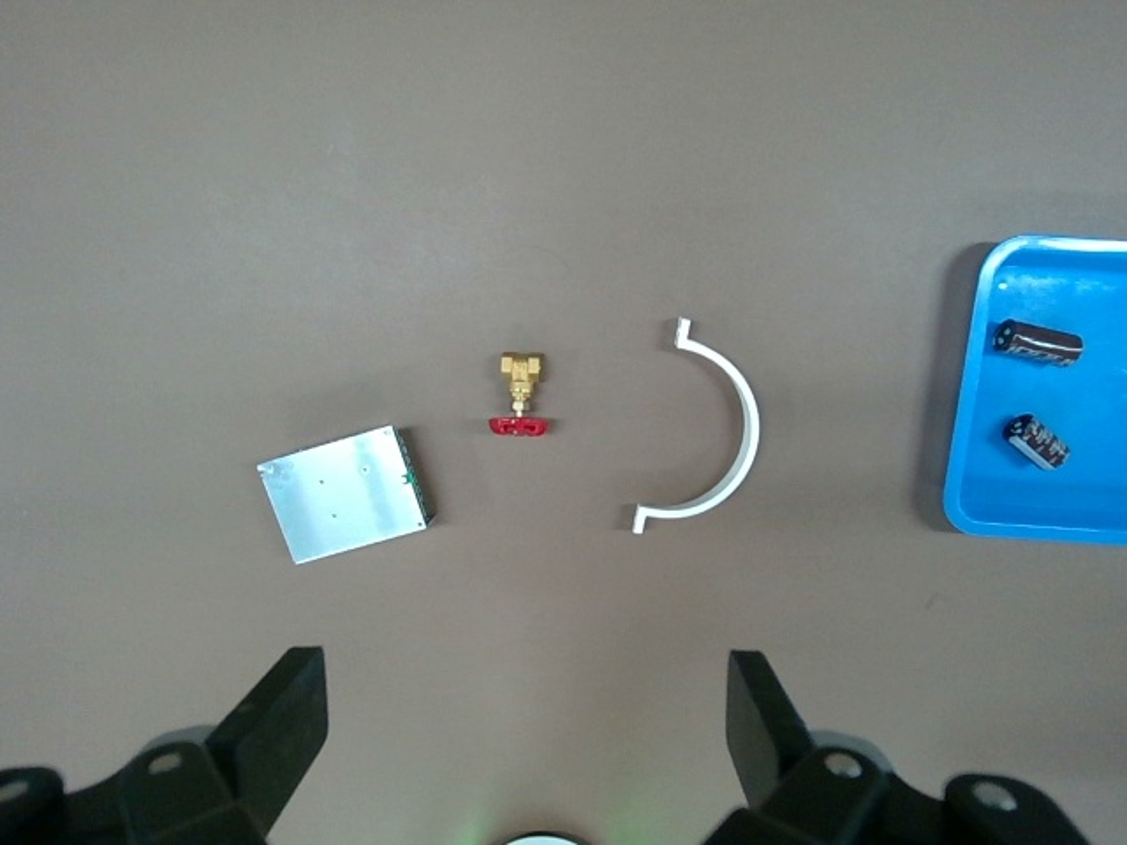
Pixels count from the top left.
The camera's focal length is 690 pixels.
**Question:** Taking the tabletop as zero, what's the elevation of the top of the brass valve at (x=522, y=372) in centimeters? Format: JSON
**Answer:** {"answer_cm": 2.7}

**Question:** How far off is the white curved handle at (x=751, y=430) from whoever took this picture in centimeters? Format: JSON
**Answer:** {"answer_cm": 60.8}

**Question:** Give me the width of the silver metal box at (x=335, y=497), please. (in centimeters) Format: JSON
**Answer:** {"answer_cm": 13.3}

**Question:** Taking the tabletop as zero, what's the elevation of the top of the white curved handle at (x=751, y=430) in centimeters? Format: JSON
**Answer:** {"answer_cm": 2.7}

